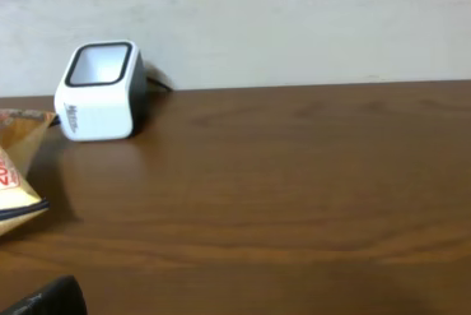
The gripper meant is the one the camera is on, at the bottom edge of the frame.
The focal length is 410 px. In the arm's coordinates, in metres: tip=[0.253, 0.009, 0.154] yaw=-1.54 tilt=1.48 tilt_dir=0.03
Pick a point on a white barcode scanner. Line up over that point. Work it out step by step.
White barcode scanner: at (99, 101)
Going straight down, the gripper lands: below the image
Gap right in the image ≈ -0.217 m
Gap up in the image ≈ 0.371 m
Image right, in the arm's axes = (cos(yaw), sin(yaw)) = (cos(-1.54), sin(-1.54)) = (0.031, -1.000)
Image up, in the arm's axes = (-sin(yaw), cos(yaw)) = (1.000, 0.031)
Move = gap right × image right + gap up × image up = -0.217 × (0.031, -1.000) + 0.371 × (1.000, 0.031) = (0.364, 0.229) m
Goal = tip + move = (0.253, 0.009) + (0.364, 0.229) = (0.617, 0.238) m
Length of the move = √(0.364² + 0.229²) = 0.430 m
Lined up to begin with (within 0.02 m)? 0.430 ≥ 0.02, so no
